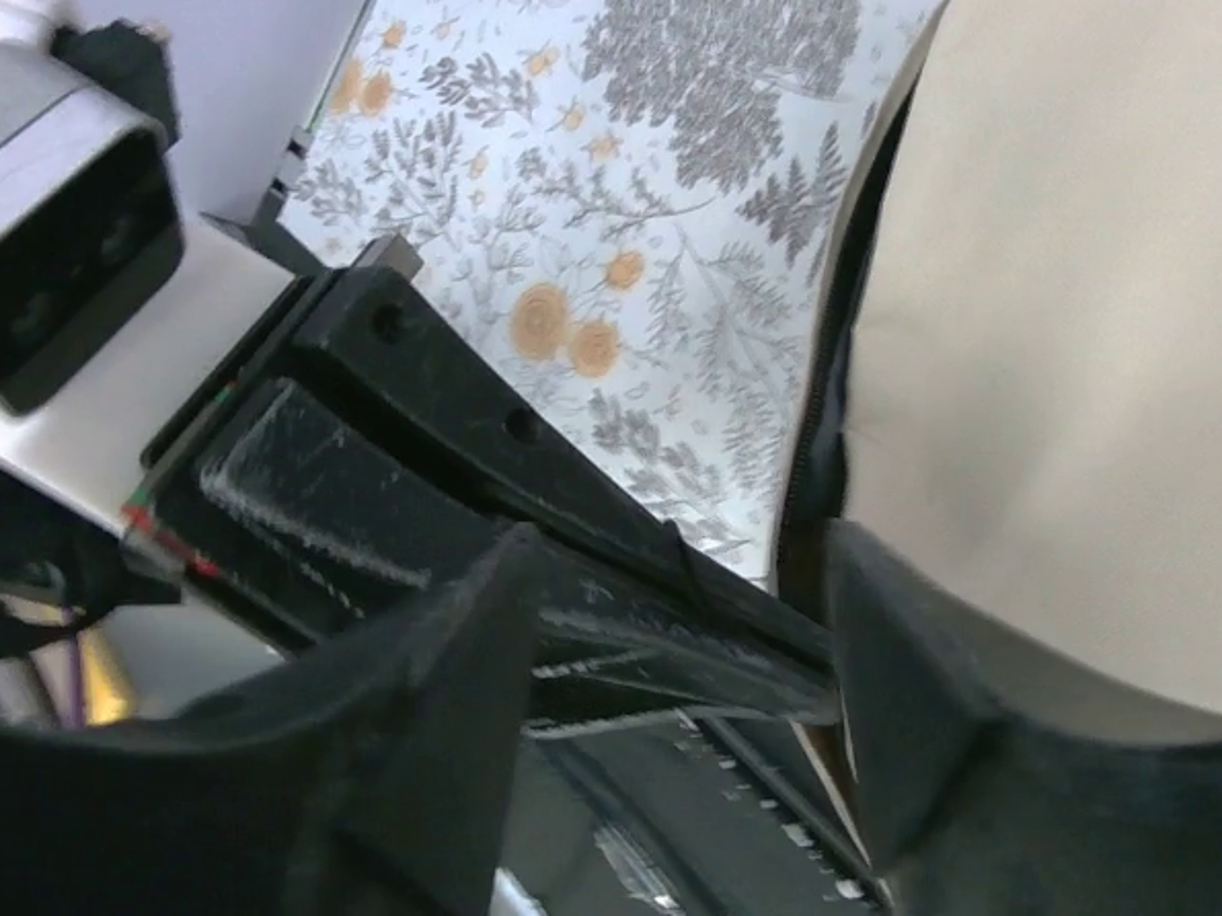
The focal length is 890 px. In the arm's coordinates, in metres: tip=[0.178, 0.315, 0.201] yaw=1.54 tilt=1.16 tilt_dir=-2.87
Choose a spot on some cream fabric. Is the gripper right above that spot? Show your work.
Cream fabric: pixel (1200, 407)
Spot straight below the gripper: (1000, 573)
Error right in the image ≈ 0.072 m
Error up in the image ≈ 0.031 m
Image right, in the arm's axes = (cos(yaw), sin(yaw)) = (cos(1.54), sin(1.54)) = (0.031, 1.000)
Image up, in the arm's axes = (-sin(yaw), cos(yaw)) = (-1.000, 0.031)
Move = error right × image right + error up × image up = 0.072 × (0.031, 1.000) + 0.031 × (-1.000, 0.031) = (-0.029, 0.073) m
New position = tip + move = (0.178, 0.315) + (-0.029, 0.073) = (0.149, 0.388) m
Distance to move = √((-0.029)² + 0.073²) = 0.079 m
Lined up (within 0.02 m)? 0.079 ≥ 0.02, so no
